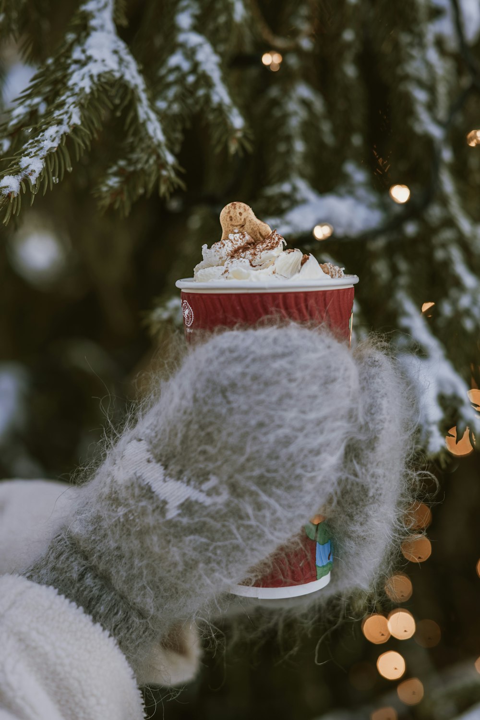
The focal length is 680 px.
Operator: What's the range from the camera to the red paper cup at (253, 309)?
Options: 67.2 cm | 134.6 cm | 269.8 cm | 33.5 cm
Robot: 33.5 cm
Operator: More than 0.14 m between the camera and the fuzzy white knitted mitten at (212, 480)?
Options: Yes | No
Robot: Yes
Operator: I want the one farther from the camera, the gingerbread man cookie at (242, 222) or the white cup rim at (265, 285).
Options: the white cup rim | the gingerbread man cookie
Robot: the gingerbread man cookie
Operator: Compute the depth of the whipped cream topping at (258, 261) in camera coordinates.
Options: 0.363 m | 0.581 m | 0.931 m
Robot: 0.363 m
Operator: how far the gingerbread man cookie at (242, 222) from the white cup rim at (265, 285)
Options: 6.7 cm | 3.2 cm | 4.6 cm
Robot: 6.7 cm
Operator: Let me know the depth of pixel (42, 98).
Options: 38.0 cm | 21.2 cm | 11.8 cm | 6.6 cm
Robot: 38.0 cm
